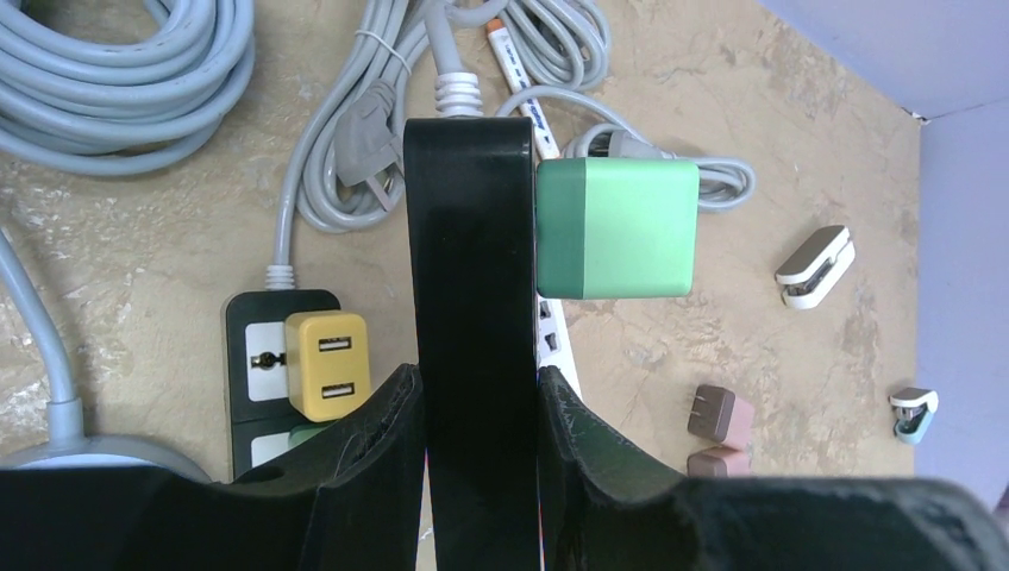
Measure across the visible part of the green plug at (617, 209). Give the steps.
Real size ≈ 3.9 cm
Endpoints: (617, 158), (617, 297)
Size in pixels = 297 - 158 = 139 px
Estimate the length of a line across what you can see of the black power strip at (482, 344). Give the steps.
Real size ≈ 3.0 cm
Endpoints: (418, 345), (535, 344)
Size in pixels = √((535 - 418)² + (345 - 344)²) = 117 px
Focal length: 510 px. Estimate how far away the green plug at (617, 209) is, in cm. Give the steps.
Distance = focal length · real size / size in pixels = 510 · 3.9 / 139 = 14.3 cm
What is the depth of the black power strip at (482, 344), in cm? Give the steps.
Distance = focal length · real size / size in pixels = 510 · 3.0 / 117 = 13.1 cm
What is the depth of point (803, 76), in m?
0.520
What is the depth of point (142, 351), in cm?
22.4
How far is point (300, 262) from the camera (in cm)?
26.0
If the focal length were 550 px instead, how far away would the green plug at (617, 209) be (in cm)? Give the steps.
Distance = focal length · real size / size in pixels = 550 · 3.9 / 139 = 15.4 cm
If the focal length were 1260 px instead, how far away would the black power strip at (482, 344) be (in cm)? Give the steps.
Distance = focal length · real size / size in pixels = 1260 · 3.0 / 117 = 32.3 cm
